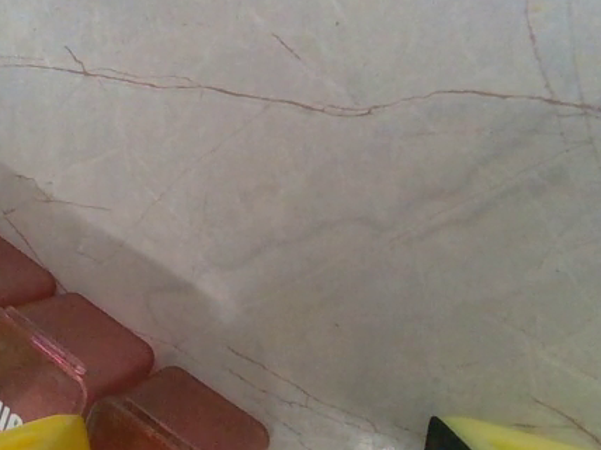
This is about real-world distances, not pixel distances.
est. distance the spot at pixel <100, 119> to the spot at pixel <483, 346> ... 8.4 cm
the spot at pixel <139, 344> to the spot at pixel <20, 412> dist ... 2.6 cm
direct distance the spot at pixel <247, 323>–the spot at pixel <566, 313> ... 5.3 cm
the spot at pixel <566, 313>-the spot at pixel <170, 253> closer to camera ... the spot at pixel <566, 313>
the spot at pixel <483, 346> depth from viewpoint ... 9.1 cm
